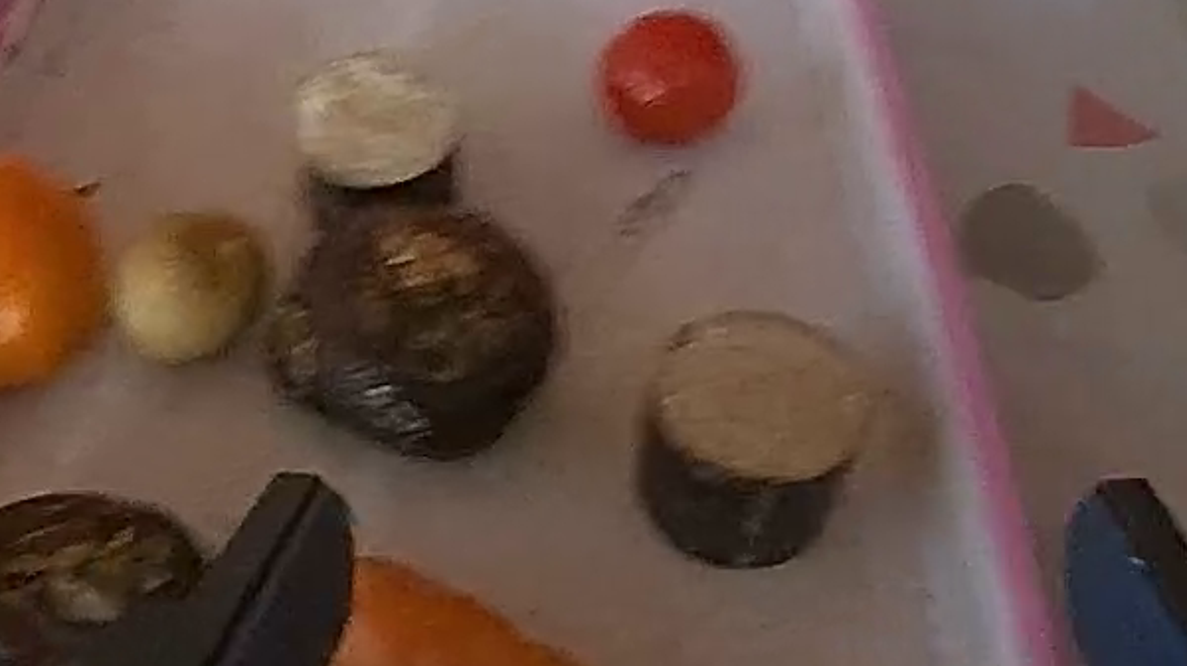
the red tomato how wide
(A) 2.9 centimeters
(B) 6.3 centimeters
A
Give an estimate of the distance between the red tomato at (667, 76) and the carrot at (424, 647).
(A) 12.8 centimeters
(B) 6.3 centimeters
A
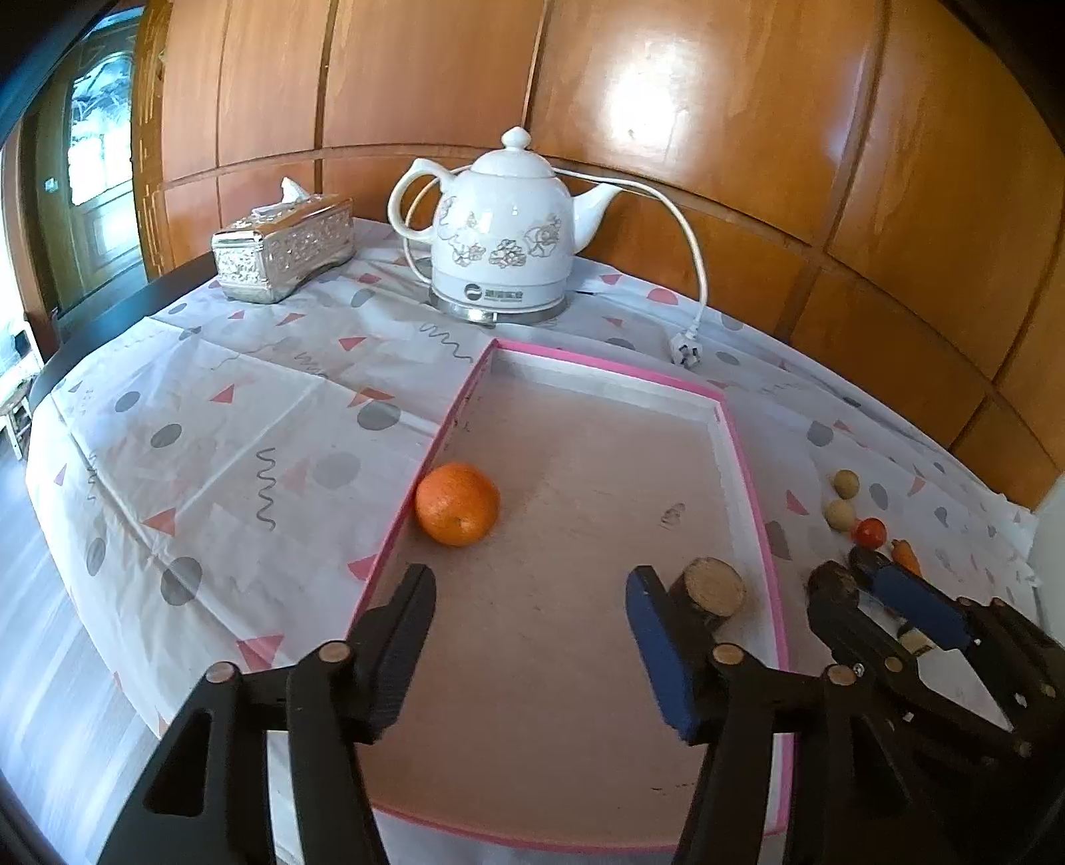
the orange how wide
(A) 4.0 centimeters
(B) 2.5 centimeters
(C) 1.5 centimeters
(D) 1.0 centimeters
A
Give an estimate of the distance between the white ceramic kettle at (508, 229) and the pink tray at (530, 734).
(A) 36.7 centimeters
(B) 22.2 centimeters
A
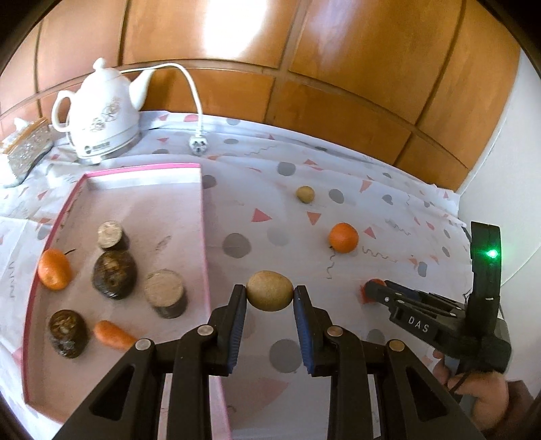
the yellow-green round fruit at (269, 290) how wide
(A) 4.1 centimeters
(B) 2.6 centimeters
B
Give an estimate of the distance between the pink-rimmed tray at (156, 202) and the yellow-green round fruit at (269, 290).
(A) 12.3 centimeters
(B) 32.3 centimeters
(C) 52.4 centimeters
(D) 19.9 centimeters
D
